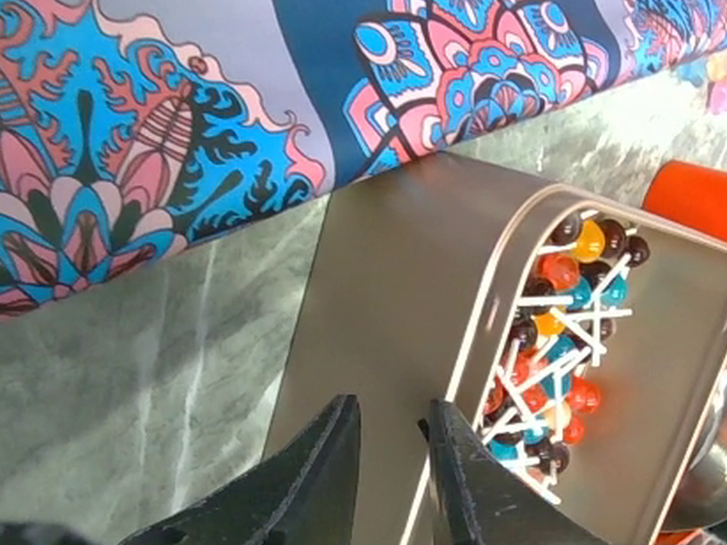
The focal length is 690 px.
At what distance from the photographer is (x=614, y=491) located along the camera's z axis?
0.323 meters

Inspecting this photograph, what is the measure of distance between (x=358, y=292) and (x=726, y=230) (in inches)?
7.60

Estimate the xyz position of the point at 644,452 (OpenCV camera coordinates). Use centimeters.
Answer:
(13.3, 8.5, 31.1)

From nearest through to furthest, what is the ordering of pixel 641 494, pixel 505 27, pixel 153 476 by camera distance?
pixel 153 476 < pixel 505 27 < pixel 641 494

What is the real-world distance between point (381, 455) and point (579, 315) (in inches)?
5.40

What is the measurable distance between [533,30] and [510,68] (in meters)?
0.018

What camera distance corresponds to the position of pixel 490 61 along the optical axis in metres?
0.186

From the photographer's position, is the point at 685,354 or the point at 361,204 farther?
the point at 685,354

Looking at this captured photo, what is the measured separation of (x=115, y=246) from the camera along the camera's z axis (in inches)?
4.99

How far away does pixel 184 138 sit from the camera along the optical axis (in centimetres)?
13.6

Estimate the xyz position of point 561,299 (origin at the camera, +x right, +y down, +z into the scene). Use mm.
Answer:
(73, 10, 251)

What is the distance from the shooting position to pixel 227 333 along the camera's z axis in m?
0.169

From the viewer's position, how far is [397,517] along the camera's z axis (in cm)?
15.6

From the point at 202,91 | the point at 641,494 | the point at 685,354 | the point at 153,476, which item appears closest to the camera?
the point at 202,91

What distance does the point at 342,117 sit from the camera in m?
0.157

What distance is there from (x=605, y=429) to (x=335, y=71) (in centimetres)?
23.8

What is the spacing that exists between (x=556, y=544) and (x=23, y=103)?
0.106 m

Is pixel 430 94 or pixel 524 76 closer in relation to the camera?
pixel 430 94

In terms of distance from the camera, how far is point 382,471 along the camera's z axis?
0.161 meters

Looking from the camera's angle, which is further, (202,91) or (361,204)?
(361,204)

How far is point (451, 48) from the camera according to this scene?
178 mm

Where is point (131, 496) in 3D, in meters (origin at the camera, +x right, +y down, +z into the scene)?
(-0.055, 0.053, 0.164)
